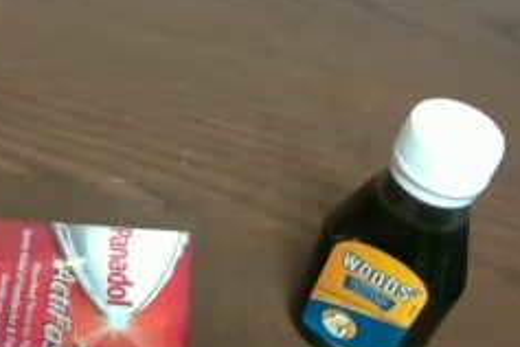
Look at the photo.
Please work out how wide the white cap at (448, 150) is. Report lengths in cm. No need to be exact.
3 cm.
